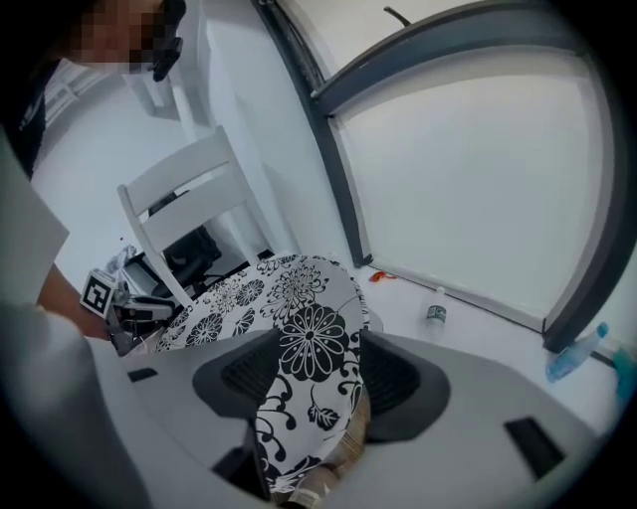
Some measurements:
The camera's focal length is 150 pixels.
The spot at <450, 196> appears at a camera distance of 13.5 in.
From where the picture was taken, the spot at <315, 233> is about 25.3 in away.
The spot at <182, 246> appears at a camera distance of 39.5 in.
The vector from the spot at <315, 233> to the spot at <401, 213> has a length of 14.2 in.
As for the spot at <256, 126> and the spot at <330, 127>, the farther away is the spot at <330, 127>.
